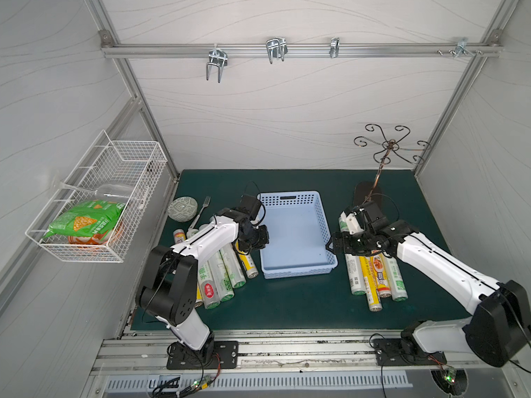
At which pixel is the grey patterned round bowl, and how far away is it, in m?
(180, 209), 1.064 m
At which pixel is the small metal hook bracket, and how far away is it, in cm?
(462, 46), 78.4 cm
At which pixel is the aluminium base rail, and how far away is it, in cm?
(259, 351), 75.9 cm
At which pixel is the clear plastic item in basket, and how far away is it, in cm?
(114, 192), 63.7 cm
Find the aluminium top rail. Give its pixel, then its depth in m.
(282, 50), 0.755 m
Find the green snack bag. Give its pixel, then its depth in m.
(89, 222), 0.551 m
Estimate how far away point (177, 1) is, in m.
0.749
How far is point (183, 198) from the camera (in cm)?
106.4
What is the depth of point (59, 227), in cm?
53.2
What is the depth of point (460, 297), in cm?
46.8
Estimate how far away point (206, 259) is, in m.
0.535
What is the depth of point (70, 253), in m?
0.574
